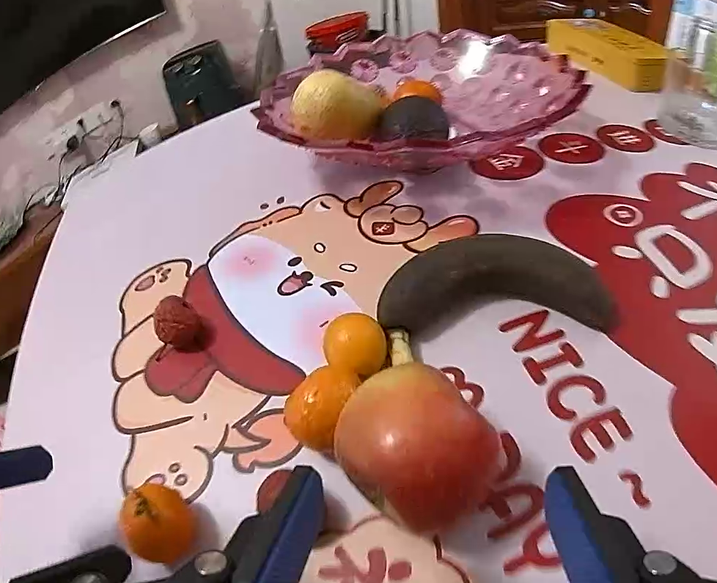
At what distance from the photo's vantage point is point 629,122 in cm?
37.7

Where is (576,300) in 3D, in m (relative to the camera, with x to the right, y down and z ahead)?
(0.117, 0.002, 0.222)

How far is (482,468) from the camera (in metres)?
0.142

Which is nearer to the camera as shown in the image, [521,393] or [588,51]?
[521,393]

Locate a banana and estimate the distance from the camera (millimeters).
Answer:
[498,278], 240 millimeters

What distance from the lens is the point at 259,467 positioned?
0.211m

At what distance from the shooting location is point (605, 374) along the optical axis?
205 millimetres

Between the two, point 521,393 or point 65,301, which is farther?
point 65,301

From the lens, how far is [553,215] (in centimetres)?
29.3

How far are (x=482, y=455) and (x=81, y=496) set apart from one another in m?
0.241

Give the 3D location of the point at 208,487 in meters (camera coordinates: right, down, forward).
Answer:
(-0.082, 0.098, 0.209)

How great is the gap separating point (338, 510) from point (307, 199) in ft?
0.798

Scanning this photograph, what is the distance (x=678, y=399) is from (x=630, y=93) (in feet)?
1.358

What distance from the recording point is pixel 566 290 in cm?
22.4

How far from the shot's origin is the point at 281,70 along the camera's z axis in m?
1.582

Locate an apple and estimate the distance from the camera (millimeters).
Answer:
[418, 446], 142 millimeters

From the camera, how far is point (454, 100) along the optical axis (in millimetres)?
415

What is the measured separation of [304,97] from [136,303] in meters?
0.200

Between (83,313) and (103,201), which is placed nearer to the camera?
(83,313)
